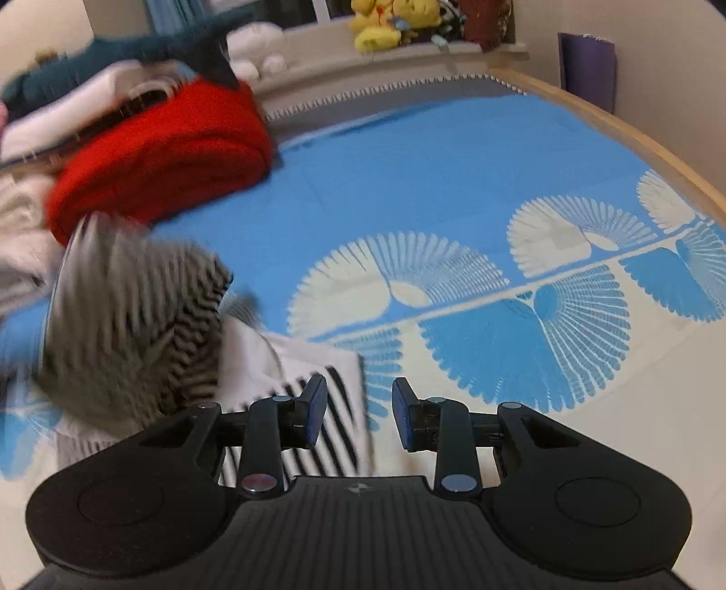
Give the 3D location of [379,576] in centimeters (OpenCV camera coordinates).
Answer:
(0.3, 3.8, 3.6)

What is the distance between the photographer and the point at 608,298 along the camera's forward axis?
33.5 cm

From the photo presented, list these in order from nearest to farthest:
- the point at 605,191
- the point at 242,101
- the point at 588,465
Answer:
the point at 588,465 < the point at 605,191 < the point at 242,101

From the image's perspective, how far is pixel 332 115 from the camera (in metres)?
0.882

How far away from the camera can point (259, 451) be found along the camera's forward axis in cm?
6.8

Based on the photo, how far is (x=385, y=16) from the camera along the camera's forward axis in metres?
0.887

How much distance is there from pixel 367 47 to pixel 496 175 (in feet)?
2.451

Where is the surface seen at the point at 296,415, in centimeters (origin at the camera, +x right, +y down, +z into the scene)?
(-1.9, 3.3, 9.6)

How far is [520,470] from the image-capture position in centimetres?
5.7

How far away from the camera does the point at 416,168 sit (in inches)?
23.60

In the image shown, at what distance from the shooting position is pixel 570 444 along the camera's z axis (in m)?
0.067

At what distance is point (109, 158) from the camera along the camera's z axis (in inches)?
19.69

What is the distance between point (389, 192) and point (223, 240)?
1.005 feet

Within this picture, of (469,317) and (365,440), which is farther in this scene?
(469,317)

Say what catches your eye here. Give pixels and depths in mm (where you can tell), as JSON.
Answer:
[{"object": "bedspread", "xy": [408, 181], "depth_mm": 573}, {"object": "dark teal garment", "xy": [113, 54]}]

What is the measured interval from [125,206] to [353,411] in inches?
26.76

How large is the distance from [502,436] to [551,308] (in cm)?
32.5

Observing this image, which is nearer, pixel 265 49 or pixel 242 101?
pixel 242 101
